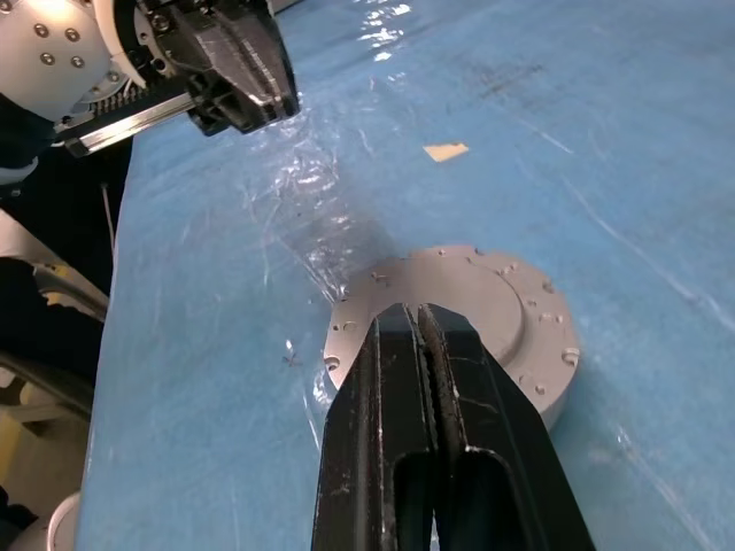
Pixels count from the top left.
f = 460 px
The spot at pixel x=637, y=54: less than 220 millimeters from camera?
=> no
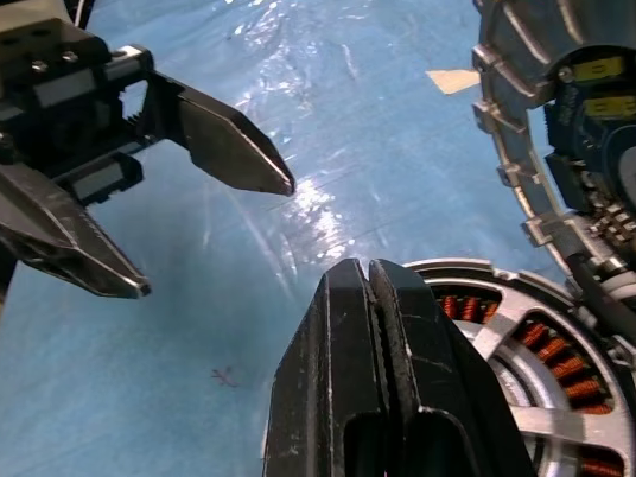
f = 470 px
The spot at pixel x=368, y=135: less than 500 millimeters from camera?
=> yes
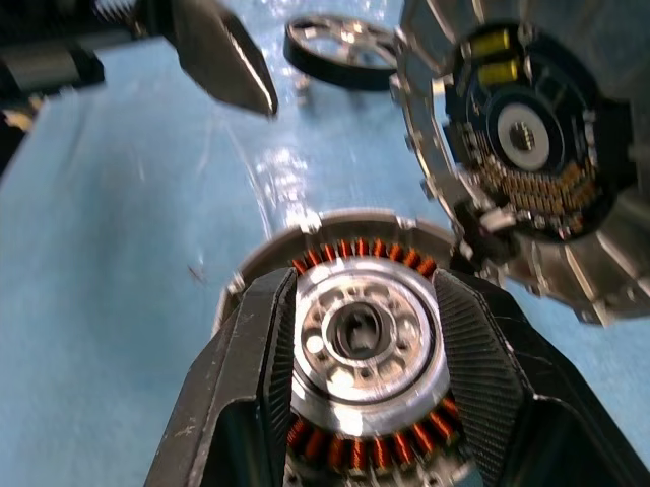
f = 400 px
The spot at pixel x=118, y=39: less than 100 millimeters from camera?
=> no
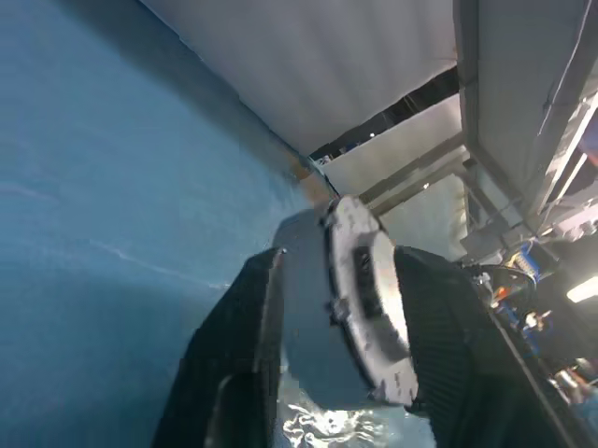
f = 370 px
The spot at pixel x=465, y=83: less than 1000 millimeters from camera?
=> yes
